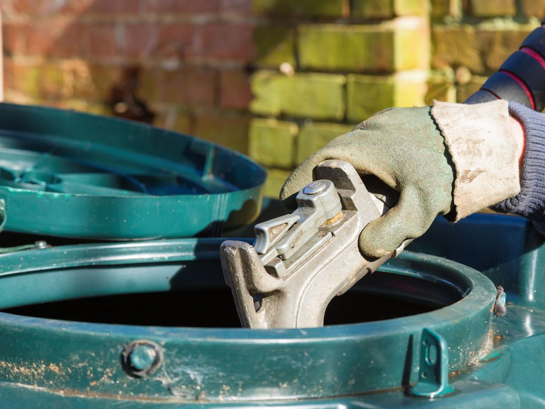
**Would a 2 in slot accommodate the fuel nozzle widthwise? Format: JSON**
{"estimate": false}

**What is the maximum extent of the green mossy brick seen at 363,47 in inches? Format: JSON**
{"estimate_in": 8.1}

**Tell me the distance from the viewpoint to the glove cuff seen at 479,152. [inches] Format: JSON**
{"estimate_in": 40.7}

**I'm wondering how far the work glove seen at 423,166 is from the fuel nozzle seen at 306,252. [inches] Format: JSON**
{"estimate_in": 5.2}

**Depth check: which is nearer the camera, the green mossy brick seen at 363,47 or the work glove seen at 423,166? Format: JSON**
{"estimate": "work glove"}

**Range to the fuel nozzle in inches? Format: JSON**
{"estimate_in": 37.5}

